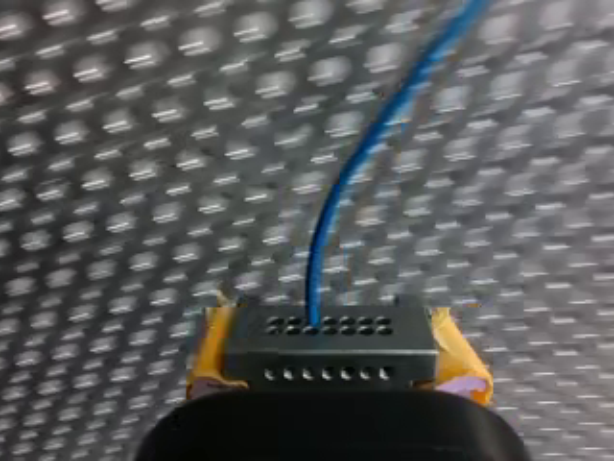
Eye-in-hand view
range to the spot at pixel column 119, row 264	25 centimeters.
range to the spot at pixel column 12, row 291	26 centimeters.
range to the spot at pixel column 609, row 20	19 centimeters.
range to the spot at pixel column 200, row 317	26 centimeters.
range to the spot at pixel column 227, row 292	25 centimeters.
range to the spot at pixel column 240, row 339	11 centimeters.
